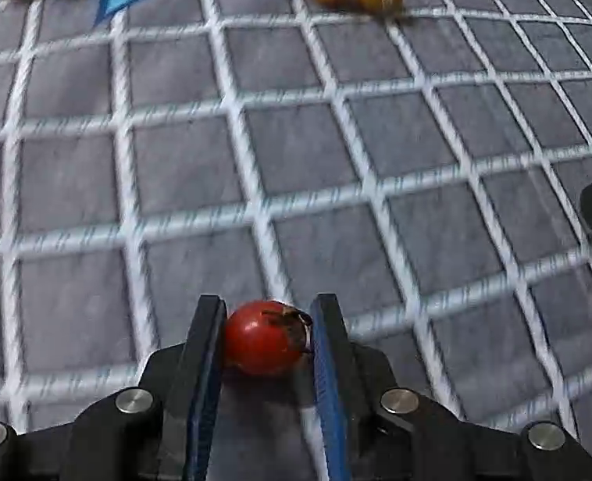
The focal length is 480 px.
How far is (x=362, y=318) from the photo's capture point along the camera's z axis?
0.453ft

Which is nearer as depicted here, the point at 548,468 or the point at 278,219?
the point at 548,468

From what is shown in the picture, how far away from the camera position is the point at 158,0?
0.182 metres

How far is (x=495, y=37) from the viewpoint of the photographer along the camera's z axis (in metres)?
0.206

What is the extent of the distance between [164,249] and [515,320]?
0.369 feet

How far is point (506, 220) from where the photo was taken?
161 millimetres

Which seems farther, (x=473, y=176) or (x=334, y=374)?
(x=473, y=176)

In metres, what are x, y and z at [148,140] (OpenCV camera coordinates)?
(-0.049, -0.032, 0.152)

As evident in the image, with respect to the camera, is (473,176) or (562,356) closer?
(562,356)

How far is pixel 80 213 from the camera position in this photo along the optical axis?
13.7cm

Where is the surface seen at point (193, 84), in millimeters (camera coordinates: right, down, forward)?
(-37, -56, 165)

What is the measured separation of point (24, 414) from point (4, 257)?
0.048 meters

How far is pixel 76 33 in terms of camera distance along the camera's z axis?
0.167 metres

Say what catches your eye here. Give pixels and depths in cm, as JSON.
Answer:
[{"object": "tomato", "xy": [264, 337], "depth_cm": 10.8}]

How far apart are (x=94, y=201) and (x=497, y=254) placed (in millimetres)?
133

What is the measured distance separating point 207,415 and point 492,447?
0.050 meters

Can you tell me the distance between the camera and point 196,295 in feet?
0.438

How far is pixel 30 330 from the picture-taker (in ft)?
0.393
